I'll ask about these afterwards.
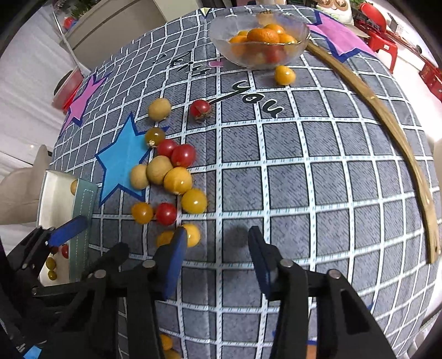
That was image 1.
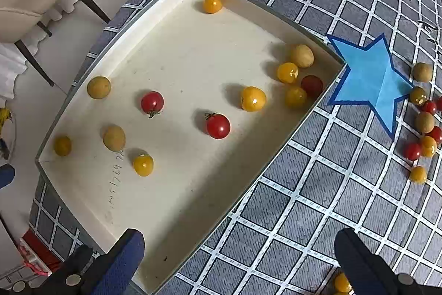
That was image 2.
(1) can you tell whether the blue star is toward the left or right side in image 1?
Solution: left
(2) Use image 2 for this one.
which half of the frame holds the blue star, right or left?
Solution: right
